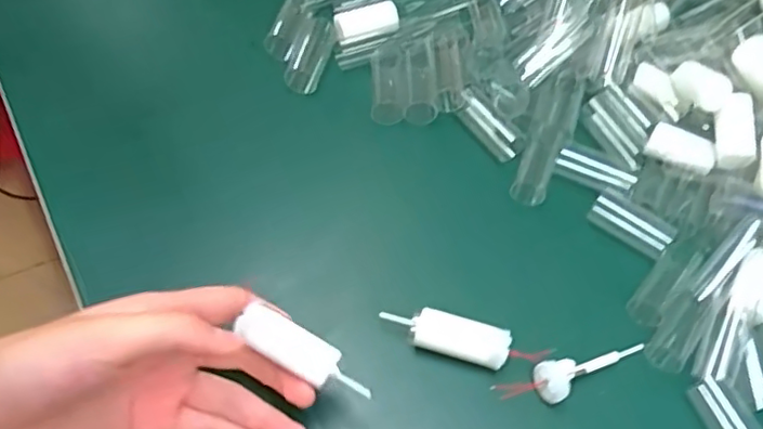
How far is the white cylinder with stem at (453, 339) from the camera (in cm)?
34.0
